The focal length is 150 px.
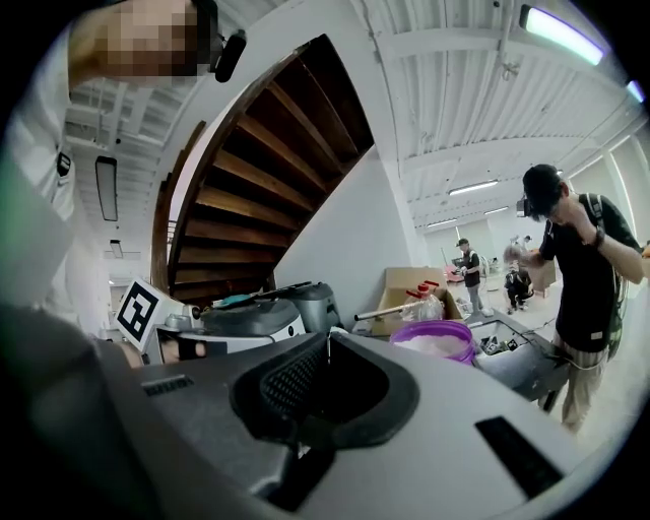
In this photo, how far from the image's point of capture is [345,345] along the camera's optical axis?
0.299ft

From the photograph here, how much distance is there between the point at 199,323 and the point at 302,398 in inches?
7.77

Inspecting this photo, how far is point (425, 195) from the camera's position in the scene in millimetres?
3275

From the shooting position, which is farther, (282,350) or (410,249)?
(410,249)

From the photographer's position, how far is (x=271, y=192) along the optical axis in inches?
47.75

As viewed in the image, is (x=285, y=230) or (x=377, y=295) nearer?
(x=377, y=295)

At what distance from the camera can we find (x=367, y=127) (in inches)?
50.61

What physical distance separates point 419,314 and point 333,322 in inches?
31.33

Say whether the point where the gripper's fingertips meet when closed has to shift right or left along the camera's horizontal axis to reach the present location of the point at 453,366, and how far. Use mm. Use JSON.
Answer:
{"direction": "right", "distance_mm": 61}

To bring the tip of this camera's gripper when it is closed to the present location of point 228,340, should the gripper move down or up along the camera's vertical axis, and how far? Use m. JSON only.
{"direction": "down", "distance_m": 0.034}

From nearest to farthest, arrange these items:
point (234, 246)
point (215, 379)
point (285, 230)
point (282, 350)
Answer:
point (215, 379), point (282, 350), point (234, 246), point (285, 230)

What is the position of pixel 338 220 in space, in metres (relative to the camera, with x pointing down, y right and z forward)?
(-0.425, 0.102, 1.706)

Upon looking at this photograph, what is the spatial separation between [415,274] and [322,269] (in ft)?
3.327

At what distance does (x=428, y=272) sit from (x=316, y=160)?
4.978 ft

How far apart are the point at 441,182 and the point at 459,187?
68.4 cm

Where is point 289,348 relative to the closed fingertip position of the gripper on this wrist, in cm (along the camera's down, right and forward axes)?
(0.0, -1.6, -2.6)

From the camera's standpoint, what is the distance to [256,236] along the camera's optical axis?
150.4 centimetres

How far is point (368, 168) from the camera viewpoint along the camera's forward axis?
1.584 meters

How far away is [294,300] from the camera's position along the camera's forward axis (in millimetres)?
1247

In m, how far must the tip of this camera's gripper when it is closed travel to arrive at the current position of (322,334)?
0.004

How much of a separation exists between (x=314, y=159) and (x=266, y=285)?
5.857ft

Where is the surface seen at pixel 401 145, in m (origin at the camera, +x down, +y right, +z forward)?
(-1.262, 0.805, 1.401)

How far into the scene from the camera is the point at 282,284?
2035 millimetres

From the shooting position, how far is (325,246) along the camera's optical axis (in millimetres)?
1778

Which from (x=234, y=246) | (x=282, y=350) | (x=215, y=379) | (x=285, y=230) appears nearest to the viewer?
(x=215, y=379)

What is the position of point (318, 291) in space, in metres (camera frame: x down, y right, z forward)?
(0.294, -0.098, 1.325)

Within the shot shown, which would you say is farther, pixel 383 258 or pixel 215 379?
pixel 383 258
